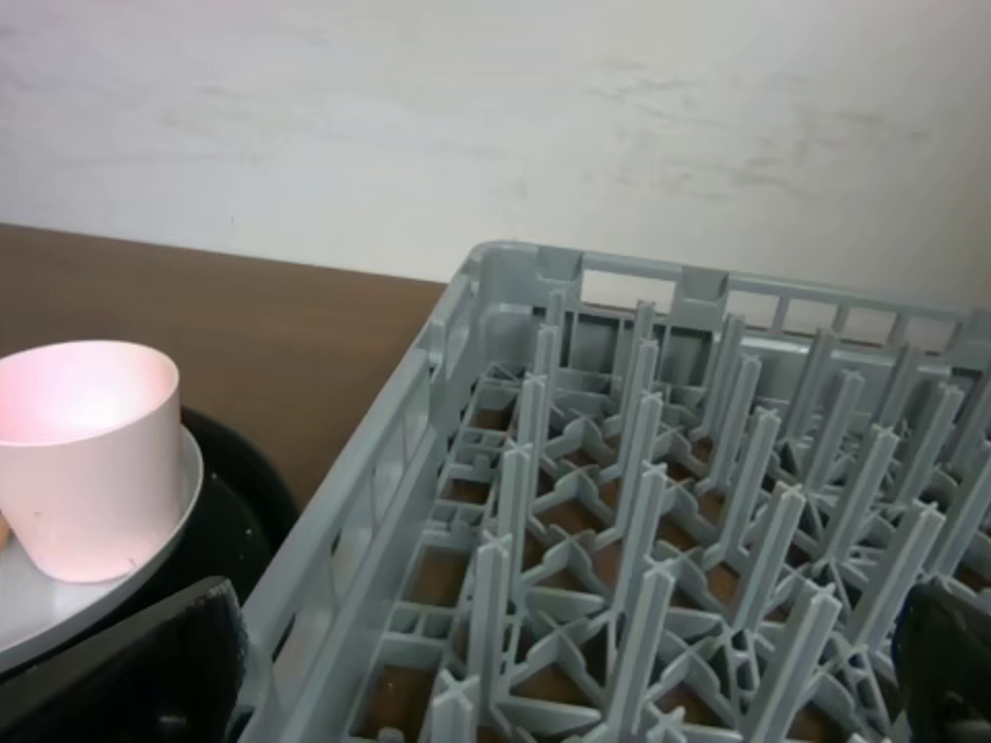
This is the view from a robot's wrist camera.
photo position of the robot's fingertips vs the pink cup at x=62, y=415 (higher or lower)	lower
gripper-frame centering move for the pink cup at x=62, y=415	21.6 cm to the left; 6.6 cm down
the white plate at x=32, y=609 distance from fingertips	28.8 cm
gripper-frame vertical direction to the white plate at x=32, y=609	down
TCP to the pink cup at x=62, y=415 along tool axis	17.9 cm
